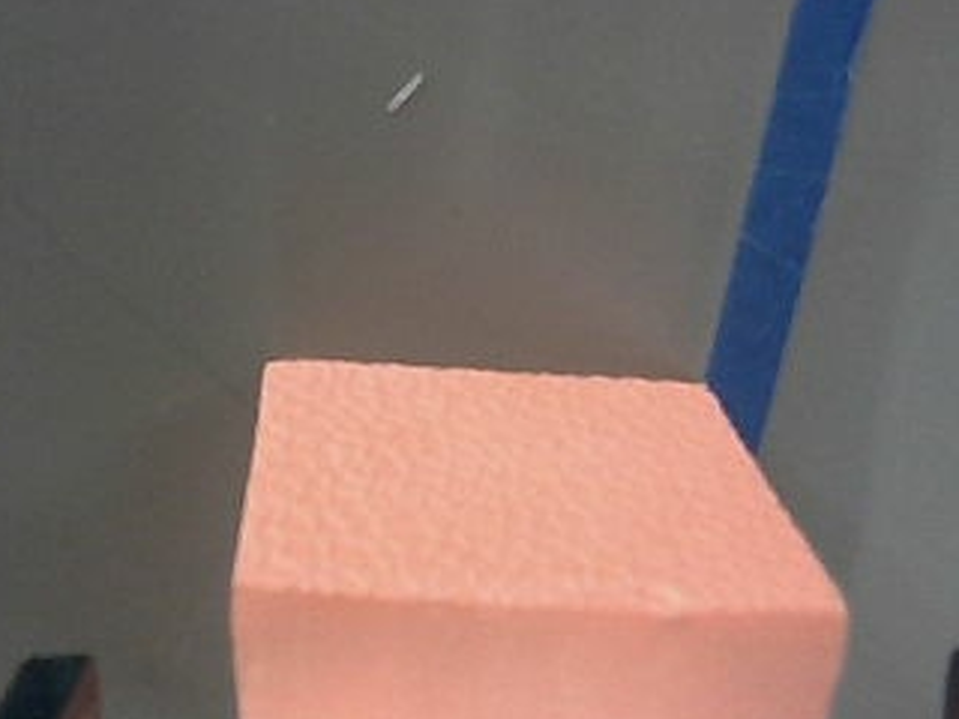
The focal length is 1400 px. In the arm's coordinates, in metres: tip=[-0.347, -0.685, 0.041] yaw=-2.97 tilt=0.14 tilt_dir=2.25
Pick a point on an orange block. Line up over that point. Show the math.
Orange block: pixel (543, 624)
Going straight down, the gripper lands at: (517, 683)
Offset right in the image ≈ 0.000 m
Offset up in the image ≈ 0.020 m
Image right, in the arm's axes = (cos(yaw), sin(yaw)) = (cos(-2.97), sin(-2.97)) = (-0.985, -0.171)
Image up, in the arm's axes = (-sin(yaw), cos(yaw)) = (0.171, -0.985)
Move = offset right × image right + offset up × image up = 0.000 × (-0.985, -0.171) + 0.020 × (0.171, -0.985) = (0.003, -0.020) m
Target = tip + move = (-0.347, -0.685) + (0.003, -0.020) = (-0.344, -0.705) m
Distance to move = √(0.003² + (-0.020)²) = 0.02022 m
Lined up before the move (within 0.02 m)? 0.02022 ≥ 0.02, so no
